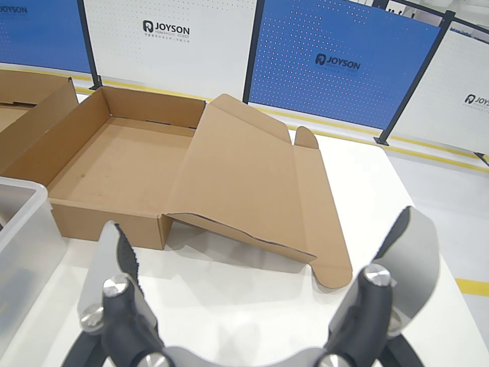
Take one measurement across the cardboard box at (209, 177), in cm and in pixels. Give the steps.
True span ≈ 47.7 cm
Edge pixels: (34, 144), (333, 201)
Span in pixels = √((333 − 34)² + (201 − 144)²) = 304 px
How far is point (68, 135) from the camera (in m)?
0.39
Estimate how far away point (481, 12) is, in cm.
205.6
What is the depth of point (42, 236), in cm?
24.0
